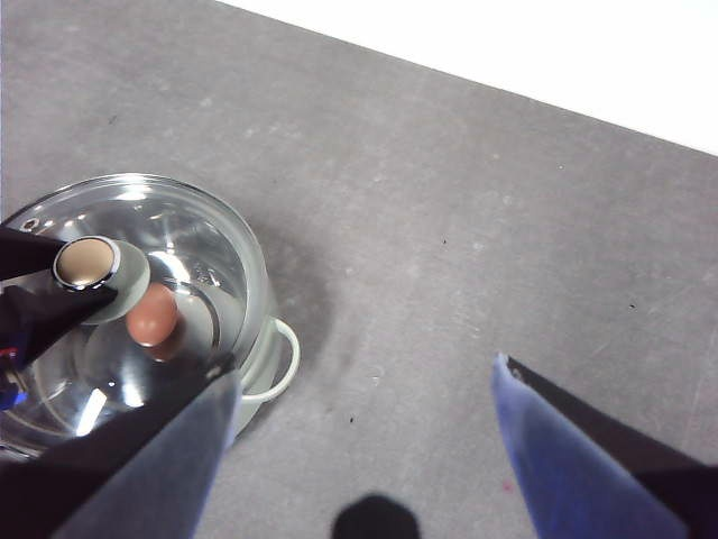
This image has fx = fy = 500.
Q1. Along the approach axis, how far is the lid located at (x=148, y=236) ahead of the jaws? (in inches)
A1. 12.6 in.

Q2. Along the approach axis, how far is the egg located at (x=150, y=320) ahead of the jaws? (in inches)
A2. 9.1 in.

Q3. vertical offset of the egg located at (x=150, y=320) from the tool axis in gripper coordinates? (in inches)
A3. Down by 4.1 in.

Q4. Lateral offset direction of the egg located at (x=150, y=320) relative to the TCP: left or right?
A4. Left.

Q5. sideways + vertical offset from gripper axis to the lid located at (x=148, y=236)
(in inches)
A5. Left by 7.7 in and down by 2.6 in.

